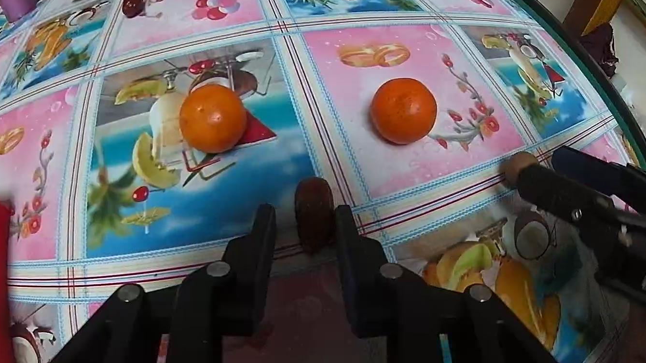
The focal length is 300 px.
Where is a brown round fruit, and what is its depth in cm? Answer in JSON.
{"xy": [403, 109], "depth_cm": 13.4}
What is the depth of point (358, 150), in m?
0.150
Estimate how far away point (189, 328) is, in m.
0.052
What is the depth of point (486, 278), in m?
0.112
